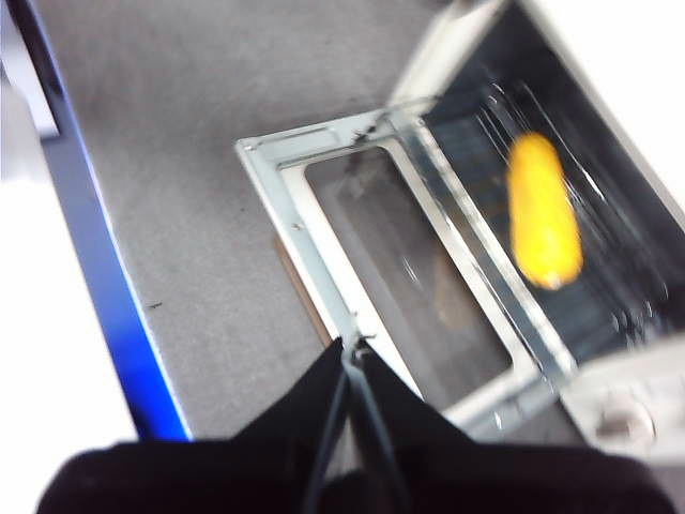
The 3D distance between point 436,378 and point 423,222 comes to 14.5 cm.
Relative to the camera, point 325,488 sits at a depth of 8.8 cm.
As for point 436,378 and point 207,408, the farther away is point 436,378.
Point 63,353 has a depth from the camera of 30.8 cm.
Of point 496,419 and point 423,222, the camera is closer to point 496,419.
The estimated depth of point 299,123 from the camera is 44.9 cm.
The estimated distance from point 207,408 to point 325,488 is 26.5 cm.
